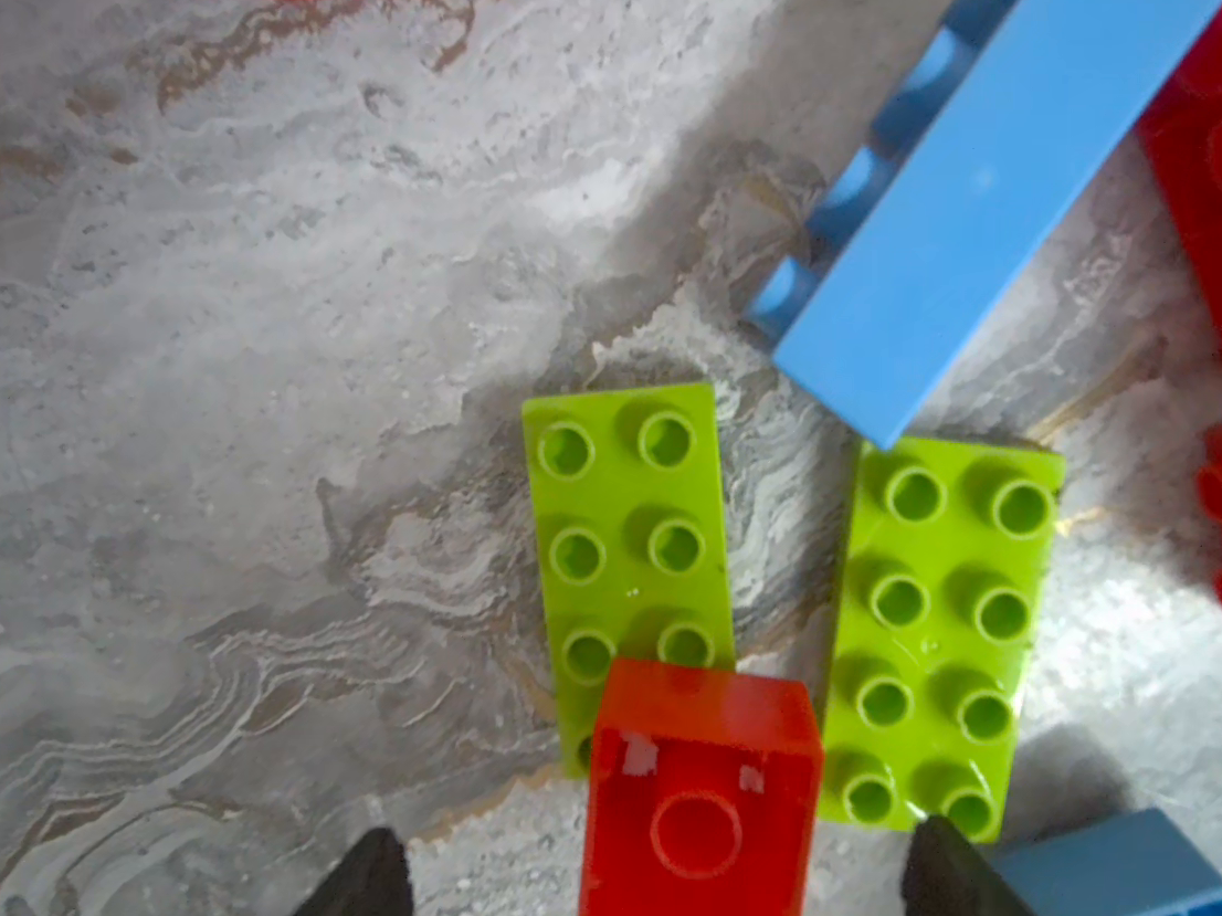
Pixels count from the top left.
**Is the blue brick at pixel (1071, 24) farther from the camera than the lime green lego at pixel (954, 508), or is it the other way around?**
The lime green lego.

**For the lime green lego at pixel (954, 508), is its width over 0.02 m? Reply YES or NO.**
YES.

